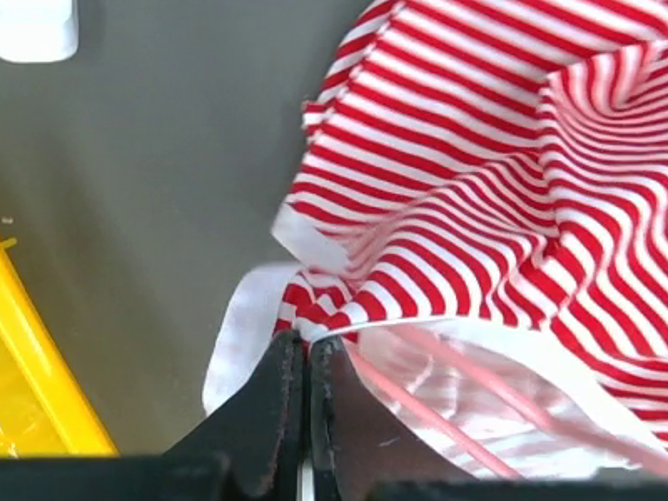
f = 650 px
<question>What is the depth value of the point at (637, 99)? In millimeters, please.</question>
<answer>270 millimeters.</answer>
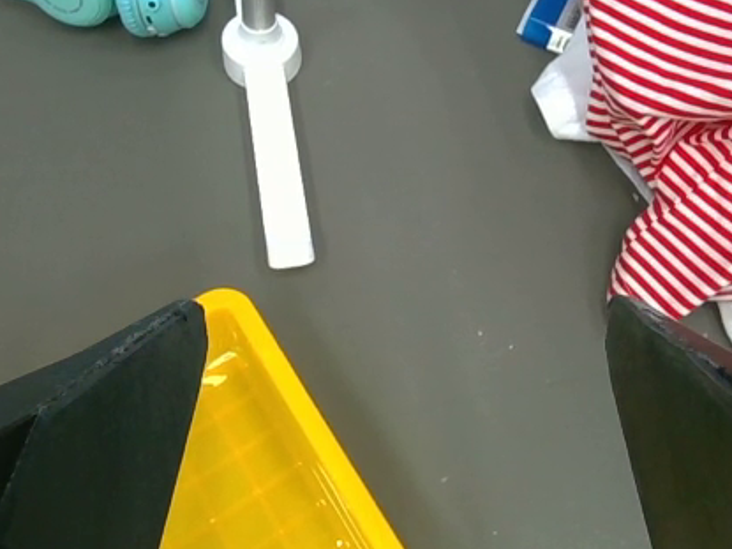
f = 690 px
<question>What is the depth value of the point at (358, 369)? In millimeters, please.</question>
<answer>435 millimeters.</answer>
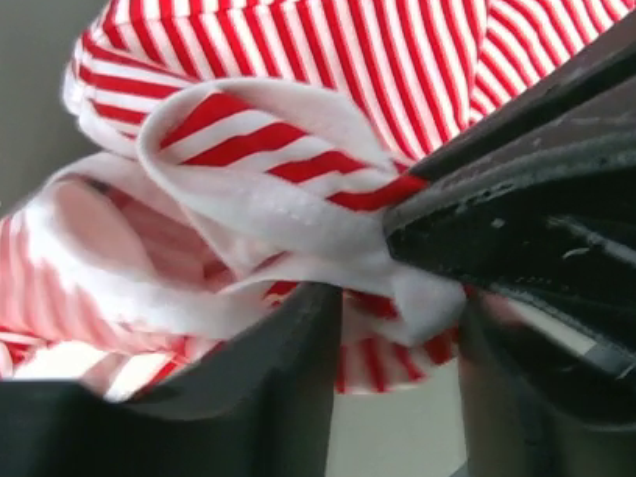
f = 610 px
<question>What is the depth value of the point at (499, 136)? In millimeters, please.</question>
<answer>92 millimeters.</answer>
